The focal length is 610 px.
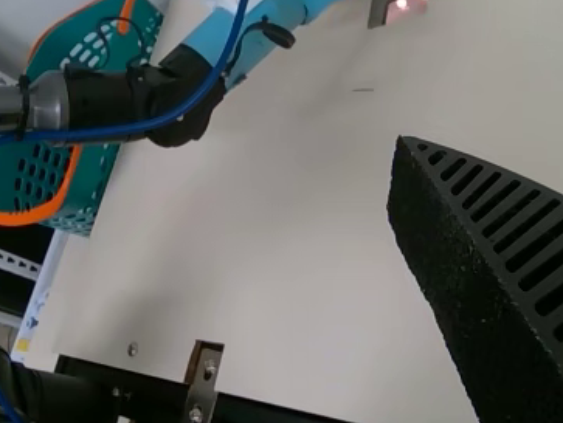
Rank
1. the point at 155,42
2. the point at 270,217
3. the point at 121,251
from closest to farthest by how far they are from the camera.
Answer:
the point at 270,217 < the point at 121,251 < the point at 155,42

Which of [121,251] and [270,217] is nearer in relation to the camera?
[270,217]

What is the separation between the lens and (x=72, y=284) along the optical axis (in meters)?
0.74

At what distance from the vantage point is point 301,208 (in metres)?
0.56

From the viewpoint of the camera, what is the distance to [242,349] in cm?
53.7

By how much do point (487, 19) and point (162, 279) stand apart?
0.40 m

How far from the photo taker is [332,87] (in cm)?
58.9

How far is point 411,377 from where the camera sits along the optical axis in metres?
0.44

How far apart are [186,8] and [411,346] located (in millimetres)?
588

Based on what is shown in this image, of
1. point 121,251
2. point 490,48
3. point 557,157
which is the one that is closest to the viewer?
point 557,157

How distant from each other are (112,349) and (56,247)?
596mm

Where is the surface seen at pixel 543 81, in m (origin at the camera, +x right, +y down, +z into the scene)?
(0.190, -0.096, 0.454)

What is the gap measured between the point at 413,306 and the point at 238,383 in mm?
169

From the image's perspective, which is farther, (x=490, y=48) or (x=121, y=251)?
(x=121, y=251)

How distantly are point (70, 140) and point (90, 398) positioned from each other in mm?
289

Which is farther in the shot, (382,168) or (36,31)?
(36,31)

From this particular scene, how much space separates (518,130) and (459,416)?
0.665 ft

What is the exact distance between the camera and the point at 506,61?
48.1 cm

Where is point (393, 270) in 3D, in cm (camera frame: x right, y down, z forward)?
(8.3, 4.4, 47.5)

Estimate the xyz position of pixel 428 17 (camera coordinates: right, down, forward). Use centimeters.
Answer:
(13.1, -17.4, 54.6)

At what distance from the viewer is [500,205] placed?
94 millimetres

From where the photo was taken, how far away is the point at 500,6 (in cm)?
50.2

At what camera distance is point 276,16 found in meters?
0.48
